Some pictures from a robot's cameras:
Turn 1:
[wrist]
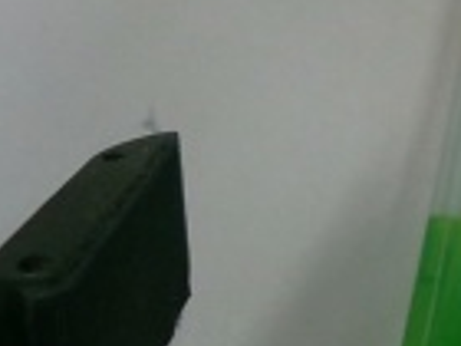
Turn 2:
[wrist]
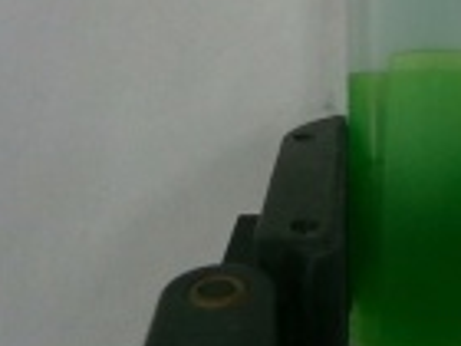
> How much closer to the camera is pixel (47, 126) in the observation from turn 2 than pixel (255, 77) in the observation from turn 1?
0.041 m
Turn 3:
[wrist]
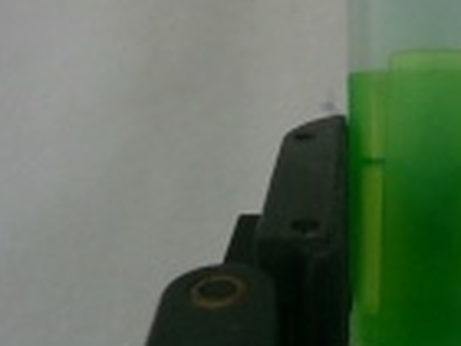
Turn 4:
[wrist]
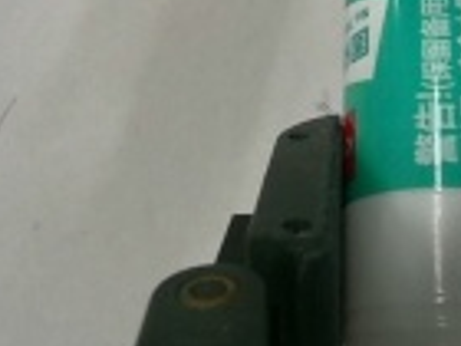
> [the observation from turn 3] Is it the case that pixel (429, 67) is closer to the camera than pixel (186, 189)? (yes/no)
yes
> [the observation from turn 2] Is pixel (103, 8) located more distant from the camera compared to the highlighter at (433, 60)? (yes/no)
yes
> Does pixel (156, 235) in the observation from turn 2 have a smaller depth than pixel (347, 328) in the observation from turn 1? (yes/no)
yes
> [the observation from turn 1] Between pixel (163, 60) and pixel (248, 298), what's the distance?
0.057 m
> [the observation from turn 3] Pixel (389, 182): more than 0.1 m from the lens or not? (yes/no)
no
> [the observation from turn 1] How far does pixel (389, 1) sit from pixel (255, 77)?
0.036 m
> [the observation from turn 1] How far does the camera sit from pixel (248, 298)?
0.148 m
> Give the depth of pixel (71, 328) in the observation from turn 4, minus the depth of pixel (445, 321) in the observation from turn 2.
0.088 m
